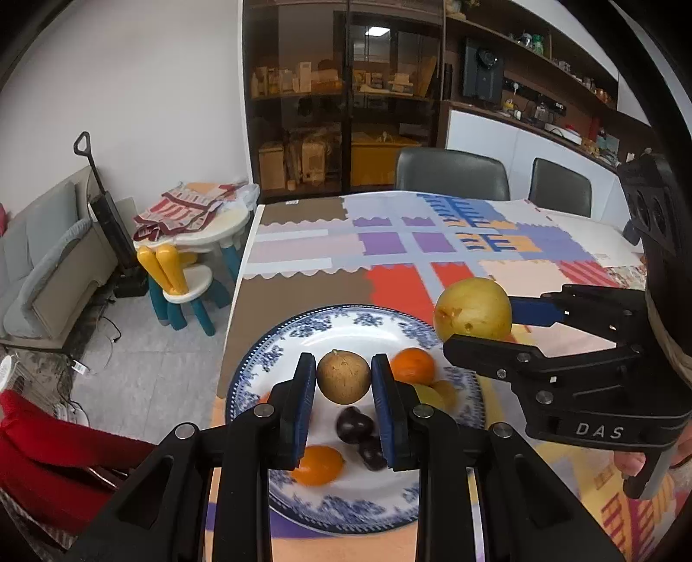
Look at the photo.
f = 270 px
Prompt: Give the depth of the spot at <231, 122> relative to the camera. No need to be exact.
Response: 1104 millimeters

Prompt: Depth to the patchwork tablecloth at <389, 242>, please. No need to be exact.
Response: 410 millimeters

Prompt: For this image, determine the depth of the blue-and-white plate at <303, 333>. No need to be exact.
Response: 260 millimeters

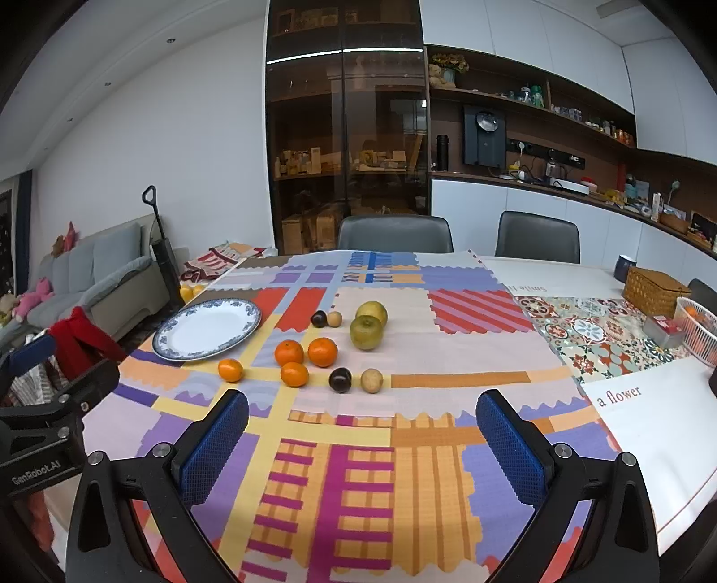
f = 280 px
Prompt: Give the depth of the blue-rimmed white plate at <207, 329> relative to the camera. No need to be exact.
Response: 454 millimeters

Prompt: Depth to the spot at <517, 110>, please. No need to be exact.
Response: 1170 millimeters

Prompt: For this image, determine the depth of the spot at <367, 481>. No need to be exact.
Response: 220 millimeters

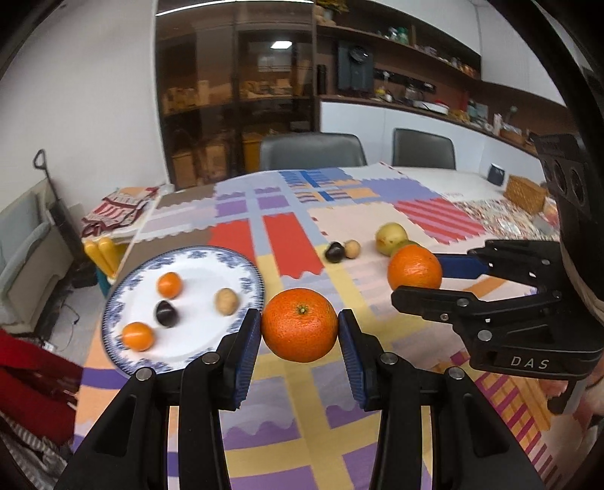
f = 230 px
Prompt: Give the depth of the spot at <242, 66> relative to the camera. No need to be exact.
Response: 957 millimeters

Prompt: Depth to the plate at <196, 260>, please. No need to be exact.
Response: 312 millimeters

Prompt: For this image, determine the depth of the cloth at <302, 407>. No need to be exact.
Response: 165 millimeters

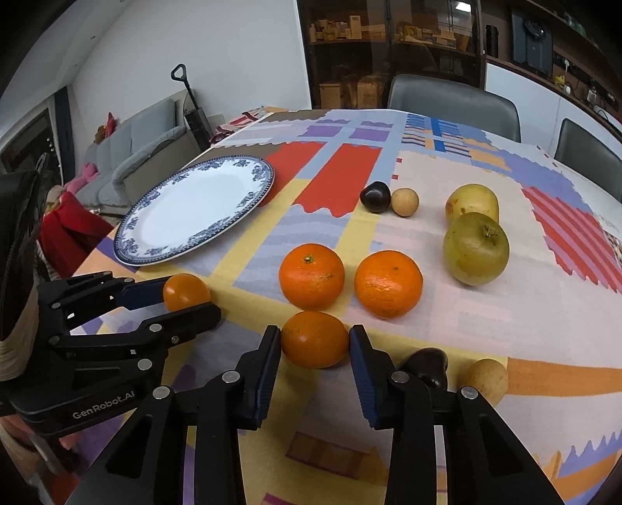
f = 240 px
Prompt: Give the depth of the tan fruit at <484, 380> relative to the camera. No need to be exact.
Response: 87 millimeters

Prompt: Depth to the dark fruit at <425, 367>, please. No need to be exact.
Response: 98 millimeters

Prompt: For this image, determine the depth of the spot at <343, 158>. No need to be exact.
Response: 294 millimeters

